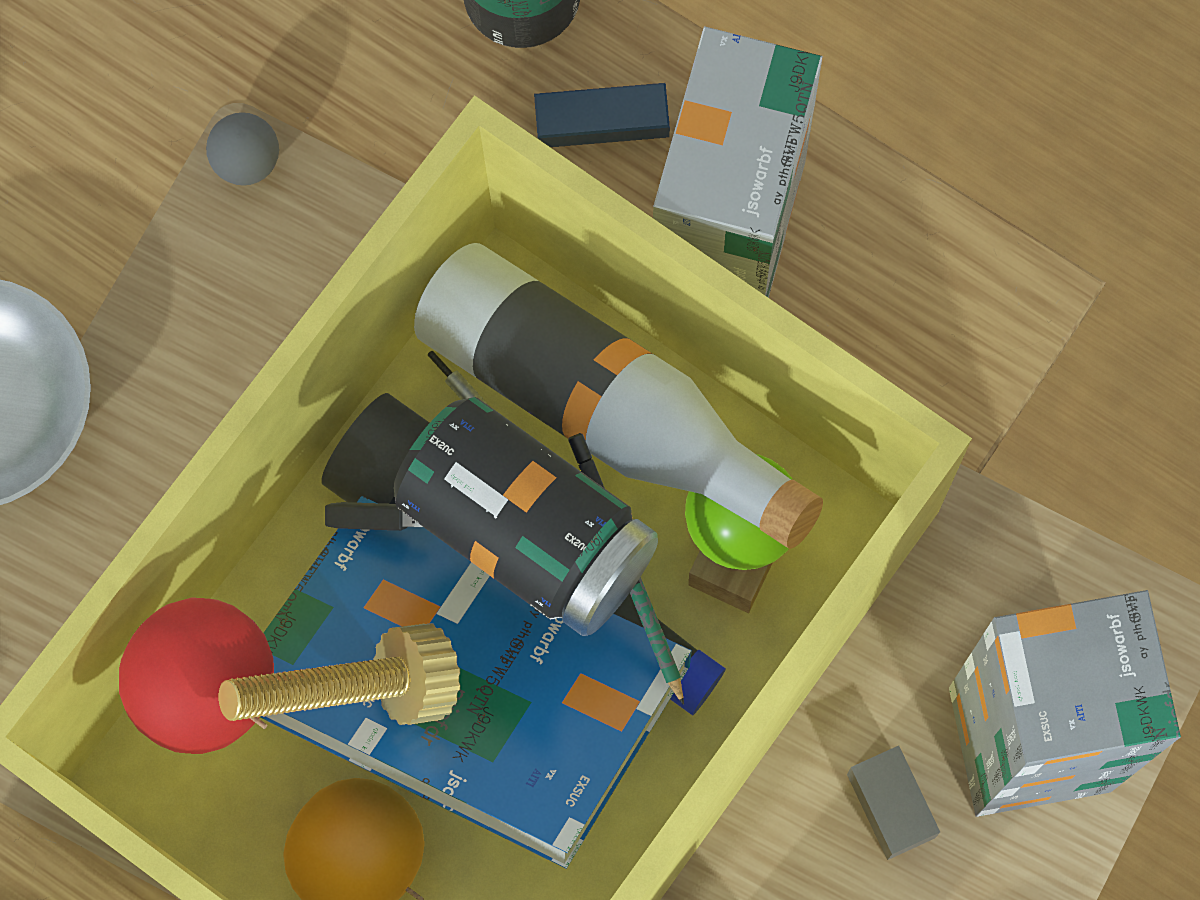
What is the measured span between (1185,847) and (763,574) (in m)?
1.033

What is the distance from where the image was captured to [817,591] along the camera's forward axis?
1605 mm

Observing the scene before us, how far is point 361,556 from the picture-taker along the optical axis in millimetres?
1541

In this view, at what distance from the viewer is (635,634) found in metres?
1.519

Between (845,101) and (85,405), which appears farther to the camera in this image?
(845,101)

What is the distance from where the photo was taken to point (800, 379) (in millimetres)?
1516

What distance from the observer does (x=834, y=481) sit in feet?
5.312

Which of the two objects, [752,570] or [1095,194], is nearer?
[752,570]

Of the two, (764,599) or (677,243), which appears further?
(764,599)

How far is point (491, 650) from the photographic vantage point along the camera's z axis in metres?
1.510

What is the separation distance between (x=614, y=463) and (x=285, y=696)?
0.214 metres

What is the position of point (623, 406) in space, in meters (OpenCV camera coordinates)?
(0.012, -0.022, 1.501)

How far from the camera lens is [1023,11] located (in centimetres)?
265.9

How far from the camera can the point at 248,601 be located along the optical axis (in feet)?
5.276

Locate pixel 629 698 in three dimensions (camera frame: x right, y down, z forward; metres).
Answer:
(0.015, 0.124, 1.497)

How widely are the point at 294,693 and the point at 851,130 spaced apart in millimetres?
479

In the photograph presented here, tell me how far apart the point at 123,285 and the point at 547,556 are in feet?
1.154
